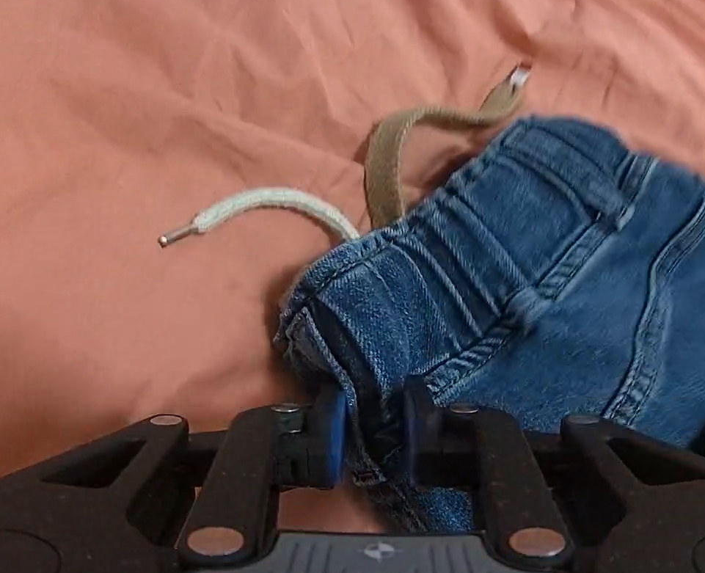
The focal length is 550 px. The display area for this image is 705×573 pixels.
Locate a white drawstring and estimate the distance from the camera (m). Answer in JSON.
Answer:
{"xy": [267, 197], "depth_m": 0.165}

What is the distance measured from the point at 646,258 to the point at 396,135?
0.345 ft

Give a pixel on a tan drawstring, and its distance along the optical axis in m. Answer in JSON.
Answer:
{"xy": [391, 158], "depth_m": 0.190}

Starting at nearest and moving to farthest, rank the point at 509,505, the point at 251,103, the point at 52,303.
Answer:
the point at 509,505 → the point at 52,303 → the point at 251,103

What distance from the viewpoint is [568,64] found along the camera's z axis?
26.3 cm

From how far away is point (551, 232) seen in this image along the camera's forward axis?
6.81 inches

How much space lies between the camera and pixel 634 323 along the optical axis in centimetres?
16.6

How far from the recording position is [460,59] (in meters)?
0.234

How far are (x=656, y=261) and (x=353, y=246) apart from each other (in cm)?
11.8

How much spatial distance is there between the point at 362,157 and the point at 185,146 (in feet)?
0.204

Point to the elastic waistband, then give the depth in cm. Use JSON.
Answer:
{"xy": [486, 261], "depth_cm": 16.0}

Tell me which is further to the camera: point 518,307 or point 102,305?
point 518,307

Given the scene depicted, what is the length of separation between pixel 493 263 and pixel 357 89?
0.298 feet

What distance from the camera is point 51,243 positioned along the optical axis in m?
0.135

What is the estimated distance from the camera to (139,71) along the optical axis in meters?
0.169

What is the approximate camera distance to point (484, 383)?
144mm

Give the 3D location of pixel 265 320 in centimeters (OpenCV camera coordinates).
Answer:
(-2.4, 1.0, 15.1)

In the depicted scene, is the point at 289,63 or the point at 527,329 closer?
the point at 527,329

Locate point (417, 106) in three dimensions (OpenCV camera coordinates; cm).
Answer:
(2.6, -7.2, 20.9)

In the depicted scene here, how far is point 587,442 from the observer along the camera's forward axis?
86mm
